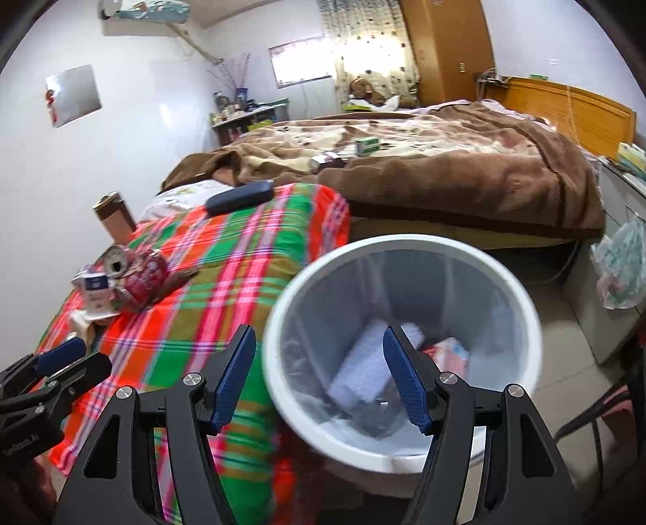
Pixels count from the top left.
The camera sees the spot at pixel x=131, y=207 at a depth of 126.5 centimeters.
Seen from the camera, the spot at pixel x=438, y=203 lies at a depth of 55.0 centimeters.
The spot at pixel x=240, y=140 is at a depth of 139.5 centimeters.
The camera sees the spot at pixel x=160, y=128 at a depth of 144.1 centimeters.
The spot at pixel x=277, y=477 appears at a camera distance of 14.4 centimeters.
